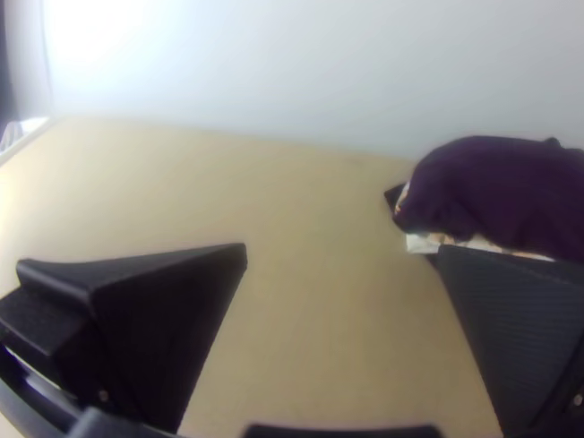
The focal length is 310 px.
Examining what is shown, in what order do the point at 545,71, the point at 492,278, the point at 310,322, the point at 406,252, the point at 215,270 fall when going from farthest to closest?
1. the point at 545,71
2. the point at 406,252
3. the point at 310,322
4. the point at 215,270
5. the point at 492,278

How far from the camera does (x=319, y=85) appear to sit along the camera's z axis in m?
0.605

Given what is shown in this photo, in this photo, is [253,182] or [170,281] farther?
[253,182]

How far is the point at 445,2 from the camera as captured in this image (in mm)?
415

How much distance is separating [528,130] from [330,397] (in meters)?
0.655

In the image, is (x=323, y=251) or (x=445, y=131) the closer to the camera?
(x=323, y=251)

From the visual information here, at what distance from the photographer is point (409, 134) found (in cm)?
61.2

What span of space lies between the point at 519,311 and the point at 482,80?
0.617m

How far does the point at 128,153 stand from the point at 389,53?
566mm

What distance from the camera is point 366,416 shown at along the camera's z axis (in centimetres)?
22.1

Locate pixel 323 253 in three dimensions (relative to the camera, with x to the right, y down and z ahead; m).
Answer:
(0.038, 0.041, 0.371)

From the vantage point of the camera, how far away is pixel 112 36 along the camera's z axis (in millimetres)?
667

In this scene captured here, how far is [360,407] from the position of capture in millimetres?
229

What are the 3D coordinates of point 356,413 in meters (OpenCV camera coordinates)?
(0.046, 0.171, 0.225)

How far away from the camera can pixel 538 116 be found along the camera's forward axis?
483mm

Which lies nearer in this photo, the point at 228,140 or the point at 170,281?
the point at 170,281

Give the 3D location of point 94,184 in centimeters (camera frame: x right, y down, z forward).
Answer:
(-36.7, -4.6, 48.0)

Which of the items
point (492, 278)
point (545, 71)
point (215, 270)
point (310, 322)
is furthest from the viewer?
point (545, 71)

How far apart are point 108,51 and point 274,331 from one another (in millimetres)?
897

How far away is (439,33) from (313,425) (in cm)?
63.8

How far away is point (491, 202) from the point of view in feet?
0.838

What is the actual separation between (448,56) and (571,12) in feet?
1.045

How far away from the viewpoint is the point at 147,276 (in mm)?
62
